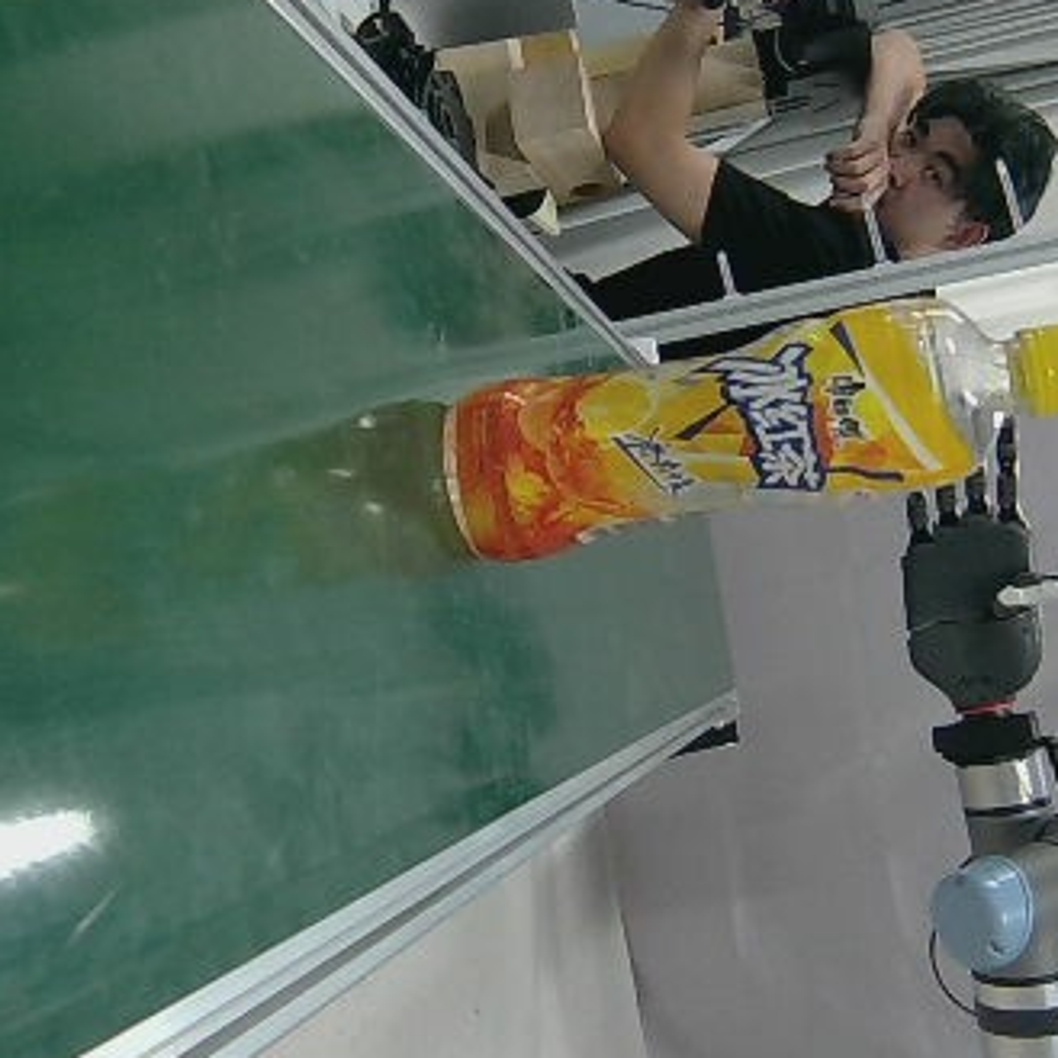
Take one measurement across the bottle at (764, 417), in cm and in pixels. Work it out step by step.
Real span ≈ 5.6 cm
Opposite edges: (752, 345), (779, 497)
Span in the image = √((779 − 752)² + (497 − 345)²) = 154 px
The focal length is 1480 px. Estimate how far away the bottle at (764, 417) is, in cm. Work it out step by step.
Depth = focal length × real span / span in the image = 1480 × 5.6 / 154 = 53.8 cm
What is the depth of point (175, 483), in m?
0.313
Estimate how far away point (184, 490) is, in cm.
31.8
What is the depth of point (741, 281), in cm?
179.6
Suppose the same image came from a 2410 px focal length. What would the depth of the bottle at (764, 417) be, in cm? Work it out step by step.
Depth = focal length × real span / span in the image = 2410 × 5.6 / 154 = 87.6 cm
